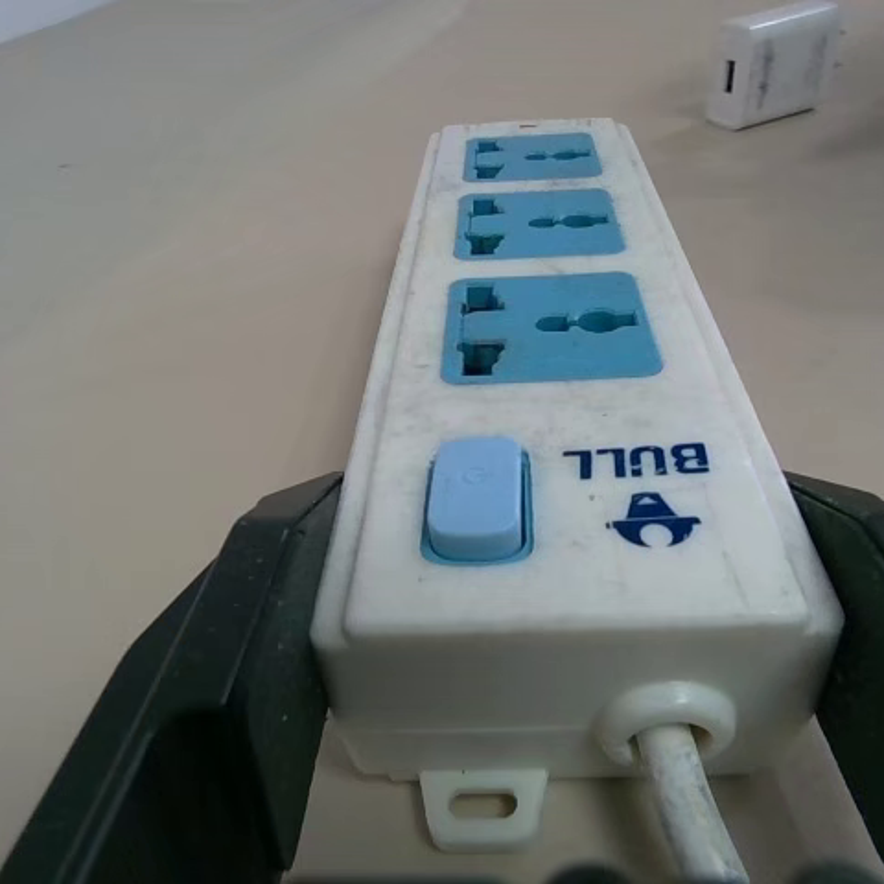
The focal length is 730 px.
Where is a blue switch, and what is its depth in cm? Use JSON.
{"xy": [477, 492], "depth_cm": 8.4}
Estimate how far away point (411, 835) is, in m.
0.094
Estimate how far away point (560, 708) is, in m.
0.082
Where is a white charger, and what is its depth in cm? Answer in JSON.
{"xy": [776, 54], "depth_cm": 26.4}
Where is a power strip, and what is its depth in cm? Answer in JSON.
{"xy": [571, 566], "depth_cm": 7.9}
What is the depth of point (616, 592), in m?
0.076
